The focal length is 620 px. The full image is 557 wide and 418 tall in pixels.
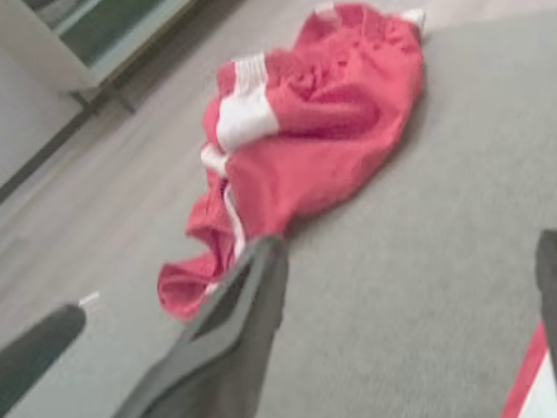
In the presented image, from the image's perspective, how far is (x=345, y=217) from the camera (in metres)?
0.353

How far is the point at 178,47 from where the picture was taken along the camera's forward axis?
247.6cm

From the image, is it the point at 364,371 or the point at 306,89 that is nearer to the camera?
the point at 364,371

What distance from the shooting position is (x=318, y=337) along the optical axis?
0.988 ft

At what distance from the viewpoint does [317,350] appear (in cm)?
29.5

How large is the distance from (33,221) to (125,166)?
0.351m

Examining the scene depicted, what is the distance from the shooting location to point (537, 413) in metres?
0.181

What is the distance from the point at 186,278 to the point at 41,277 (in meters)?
1.387

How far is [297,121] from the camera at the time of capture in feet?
1.235

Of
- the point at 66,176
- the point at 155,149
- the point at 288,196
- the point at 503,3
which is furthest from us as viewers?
the point at 66,176

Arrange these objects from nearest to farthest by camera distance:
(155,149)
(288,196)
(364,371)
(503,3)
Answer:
(364,371) < (288,196) < (503,3) < (155,149)

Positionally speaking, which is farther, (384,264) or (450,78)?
(450,78)

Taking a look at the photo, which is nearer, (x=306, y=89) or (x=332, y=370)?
(x=332, y=370)

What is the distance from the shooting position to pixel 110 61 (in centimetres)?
216.4

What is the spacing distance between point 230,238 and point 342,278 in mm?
82

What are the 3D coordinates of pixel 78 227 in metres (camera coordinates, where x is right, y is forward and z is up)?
(-0.508, 1.754, -0.049)

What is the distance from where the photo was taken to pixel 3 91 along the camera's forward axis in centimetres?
228.3

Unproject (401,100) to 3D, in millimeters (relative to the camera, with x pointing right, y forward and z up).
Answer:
(73, 369, 66)

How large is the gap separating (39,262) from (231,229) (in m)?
1.492

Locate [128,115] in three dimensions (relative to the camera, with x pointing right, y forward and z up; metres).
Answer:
(-0.492, 2.227, 0.315)

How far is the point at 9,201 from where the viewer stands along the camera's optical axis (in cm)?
230.2

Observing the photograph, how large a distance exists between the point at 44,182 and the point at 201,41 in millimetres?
725

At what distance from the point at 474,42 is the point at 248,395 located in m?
0.388
